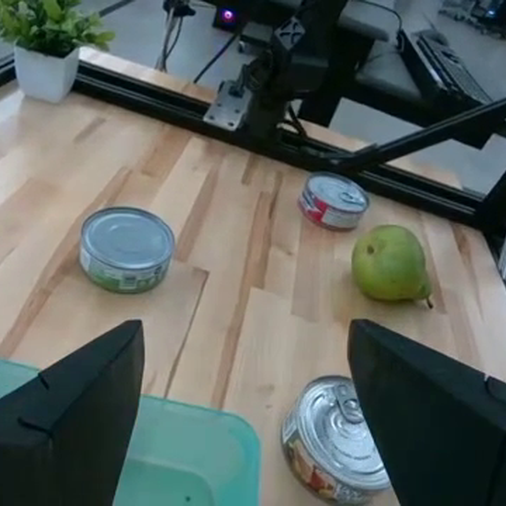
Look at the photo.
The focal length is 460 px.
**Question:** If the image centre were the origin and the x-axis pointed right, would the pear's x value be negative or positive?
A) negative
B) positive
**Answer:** B

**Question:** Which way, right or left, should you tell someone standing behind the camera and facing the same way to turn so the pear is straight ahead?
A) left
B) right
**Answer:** B

